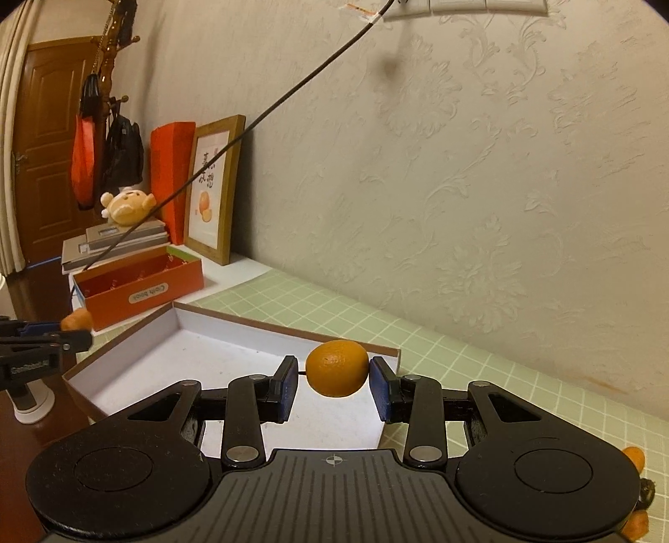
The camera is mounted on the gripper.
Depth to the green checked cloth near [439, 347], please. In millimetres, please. 407mm
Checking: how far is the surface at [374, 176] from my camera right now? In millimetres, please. 475mm
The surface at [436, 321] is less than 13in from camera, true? no
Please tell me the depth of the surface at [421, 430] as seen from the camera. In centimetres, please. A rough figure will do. 7cm
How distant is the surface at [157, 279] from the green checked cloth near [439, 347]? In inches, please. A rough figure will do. 18in
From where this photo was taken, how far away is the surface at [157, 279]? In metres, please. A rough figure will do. 0.49m
